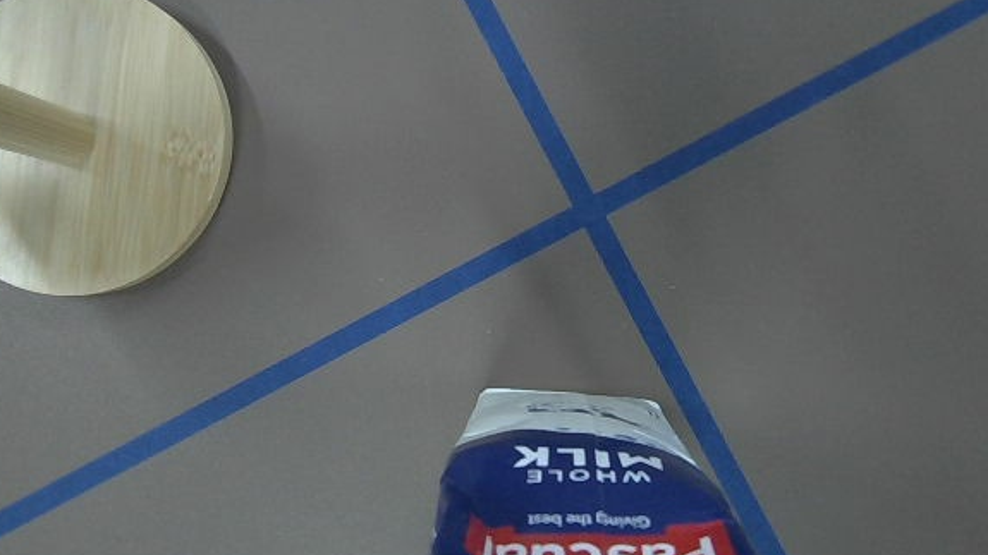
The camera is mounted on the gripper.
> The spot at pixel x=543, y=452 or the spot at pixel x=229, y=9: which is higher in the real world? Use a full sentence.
The one that's higher is the spot at pixel x=543, y=452.
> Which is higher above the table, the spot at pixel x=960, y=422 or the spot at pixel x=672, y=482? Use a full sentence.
Of the spot at pixel x=960, y=422 and the spot at pixel x=672, y=482, the spot at pixel x=672, y=482 is higher.
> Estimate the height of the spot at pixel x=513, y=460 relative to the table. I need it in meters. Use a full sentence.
Measured up from the table, the spot at pixel x=513, y=460 is at 0.132 m.
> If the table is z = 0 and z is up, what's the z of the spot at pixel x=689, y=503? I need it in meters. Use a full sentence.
Relative to the table, the height of the spot at pixel x=689, y=503 is 0.148 m.
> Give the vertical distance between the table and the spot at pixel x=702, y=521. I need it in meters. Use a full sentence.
The spot at pixel x=702, y=521 is 0.155 m above the table.
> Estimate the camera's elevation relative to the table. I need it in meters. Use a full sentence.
The camera is 0.331 m above the table.
